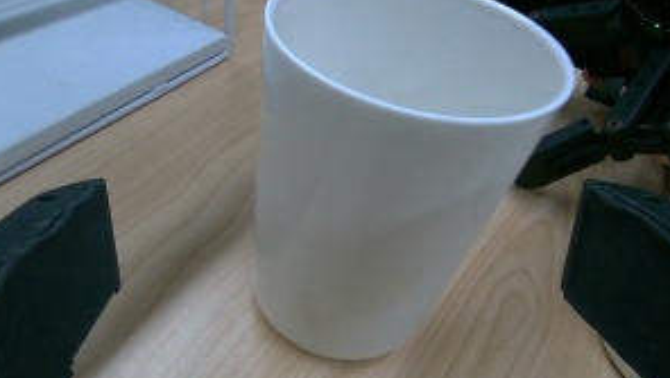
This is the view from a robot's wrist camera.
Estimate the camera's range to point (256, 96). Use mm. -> Roughly 271 millimetres from the viewpoint.
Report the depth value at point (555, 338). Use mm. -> Point (555, 338) sits about 188 millimetres away.
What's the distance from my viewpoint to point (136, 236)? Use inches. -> It's about 7.3 inches away.
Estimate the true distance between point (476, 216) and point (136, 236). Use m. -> Straight line: 0.129 metres.
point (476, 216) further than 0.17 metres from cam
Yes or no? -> no
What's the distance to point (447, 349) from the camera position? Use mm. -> 176 millimetres, roughly.
